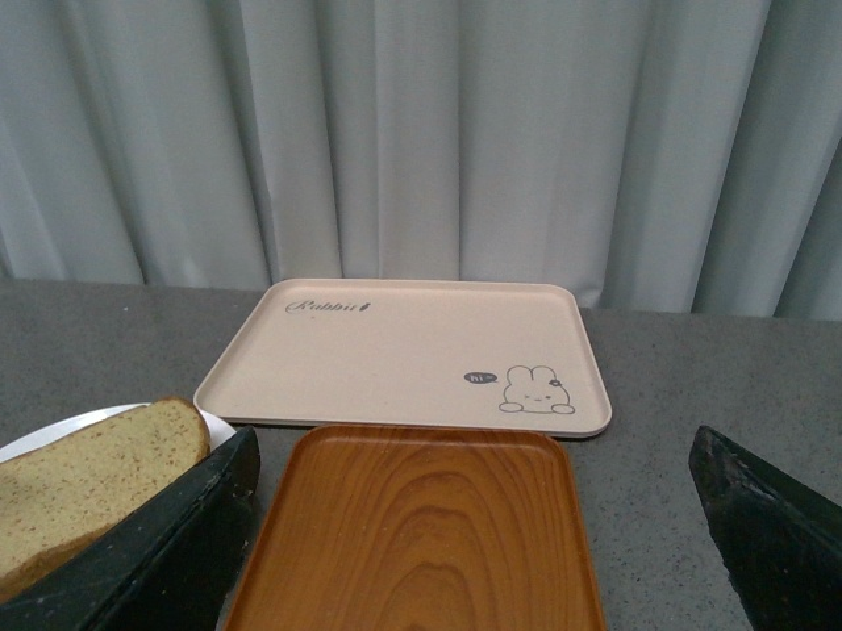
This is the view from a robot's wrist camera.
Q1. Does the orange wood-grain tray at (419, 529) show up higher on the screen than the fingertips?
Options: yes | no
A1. no

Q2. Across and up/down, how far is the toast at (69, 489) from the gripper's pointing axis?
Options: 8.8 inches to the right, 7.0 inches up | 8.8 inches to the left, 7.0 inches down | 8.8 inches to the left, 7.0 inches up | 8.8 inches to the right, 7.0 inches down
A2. 8.8 inches to the left, 7.0 inches down

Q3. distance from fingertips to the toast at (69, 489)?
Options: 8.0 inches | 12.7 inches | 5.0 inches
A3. 12.7 inches

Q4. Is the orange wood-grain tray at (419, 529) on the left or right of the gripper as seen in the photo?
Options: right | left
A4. left

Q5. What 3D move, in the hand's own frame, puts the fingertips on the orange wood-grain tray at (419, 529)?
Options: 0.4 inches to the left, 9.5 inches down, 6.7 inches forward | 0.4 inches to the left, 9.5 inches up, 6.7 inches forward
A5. 0.4 inches to the left, 9.5 inches down, 6.7 inches forward

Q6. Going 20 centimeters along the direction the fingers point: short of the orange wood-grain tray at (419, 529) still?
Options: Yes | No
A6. No

